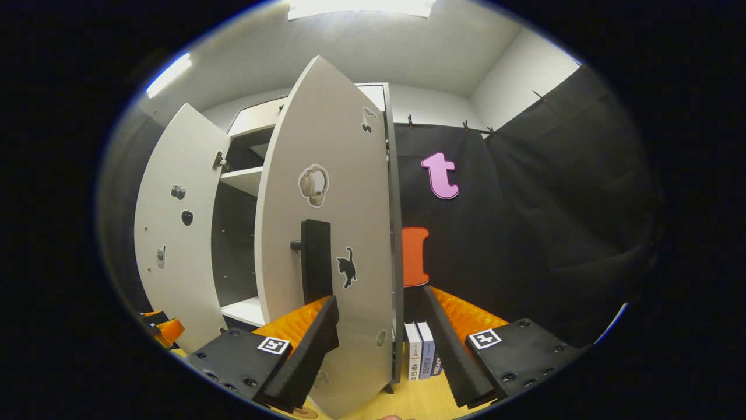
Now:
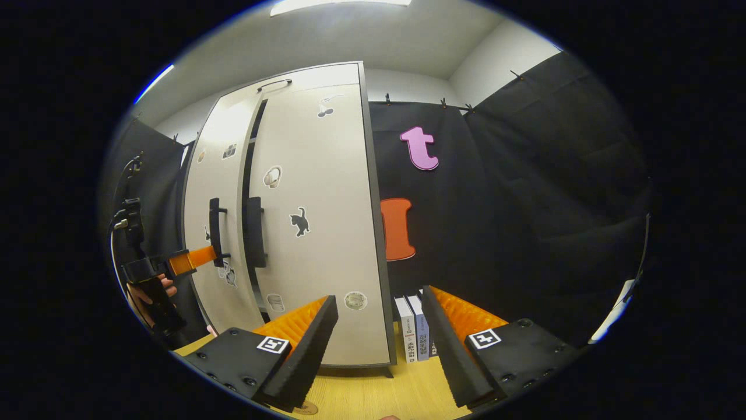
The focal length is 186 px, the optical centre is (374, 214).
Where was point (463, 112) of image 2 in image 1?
[484, 135]
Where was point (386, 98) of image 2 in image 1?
[408, 120]
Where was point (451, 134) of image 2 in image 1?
[472, 160]
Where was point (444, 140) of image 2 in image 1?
[465, 166]
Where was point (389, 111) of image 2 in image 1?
[411, 135]
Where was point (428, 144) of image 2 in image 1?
[448, 172]
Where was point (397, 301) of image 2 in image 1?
[407, 326]
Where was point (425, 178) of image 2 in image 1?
[444, 206]
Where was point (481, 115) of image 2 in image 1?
[503, 139]
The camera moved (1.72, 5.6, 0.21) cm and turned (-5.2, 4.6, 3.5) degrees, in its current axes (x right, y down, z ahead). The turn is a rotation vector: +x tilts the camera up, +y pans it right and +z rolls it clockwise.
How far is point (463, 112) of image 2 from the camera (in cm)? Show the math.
Same point in image 1: (484, 135)
Lens distortion: too large to triangulate
Depth: about 90.7 cm
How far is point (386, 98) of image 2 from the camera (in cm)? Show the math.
Same point in image 1: (408, 120)
Lens distortion: too large to triangulate
Depth: about 91.6 cm
